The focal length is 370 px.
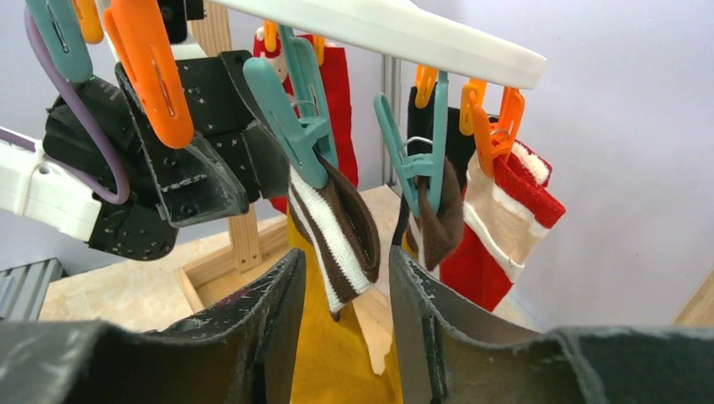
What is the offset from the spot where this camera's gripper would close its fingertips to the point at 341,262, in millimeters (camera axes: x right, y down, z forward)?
(-3, 4, 6)

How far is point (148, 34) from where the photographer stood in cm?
13.8

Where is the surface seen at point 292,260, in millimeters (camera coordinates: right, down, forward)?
(-22, 19, 126)

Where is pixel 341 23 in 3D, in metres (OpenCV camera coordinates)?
(-0.006, -0.064, 0.129)

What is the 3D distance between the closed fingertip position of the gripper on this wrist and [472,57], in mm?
97

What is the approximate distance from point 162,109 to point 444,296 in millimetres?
129

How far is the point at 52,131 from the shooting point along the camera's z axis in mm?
258

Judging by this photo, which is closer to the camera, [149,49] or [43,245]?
[149,49]

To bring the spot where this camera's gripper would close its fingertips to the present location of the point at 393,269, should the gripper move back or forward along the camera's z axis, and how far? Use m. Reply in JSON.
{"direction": "back", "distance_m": 0.025}

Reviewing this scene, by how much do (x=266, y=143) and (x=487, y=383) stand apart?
19.2 cm

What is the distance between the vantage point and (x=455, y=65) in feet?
0.490

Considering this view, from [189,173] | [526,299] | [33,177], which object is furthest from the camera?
[526,299]

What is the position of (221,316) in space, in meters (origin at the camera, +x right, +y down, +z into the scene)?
(-0.030, 0.024, 0.080)

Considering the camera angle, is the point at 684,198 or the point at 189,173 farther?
the point at 684,198

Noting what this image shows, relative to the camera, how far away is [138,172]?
0.957 feet

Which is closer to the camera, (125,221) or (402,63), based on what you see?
(125,221)

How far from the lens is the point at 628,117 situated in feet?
1.276

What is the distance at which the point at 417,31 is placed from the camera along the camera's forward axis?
0.457ft

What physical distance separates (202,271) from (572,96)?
2.004 feet

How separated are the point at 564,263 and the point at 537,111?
214 mm

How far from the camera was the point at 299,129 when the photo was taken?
14.5cm

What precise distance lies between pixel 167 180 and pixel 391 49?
15.0 cm

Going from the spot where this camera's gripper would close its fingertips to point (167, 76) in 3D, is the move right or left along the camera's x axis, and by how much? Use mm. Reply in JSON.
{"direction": "left", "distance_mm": 72}

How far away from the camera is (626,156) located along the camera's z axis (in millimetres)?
399

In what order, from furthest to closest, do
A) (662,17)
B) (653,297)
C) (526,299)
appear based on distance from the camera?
(526,299) → (653,297) → (662,17)

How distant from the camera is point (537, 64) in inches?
6.94

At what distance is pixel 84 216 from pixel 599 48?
53.1cm
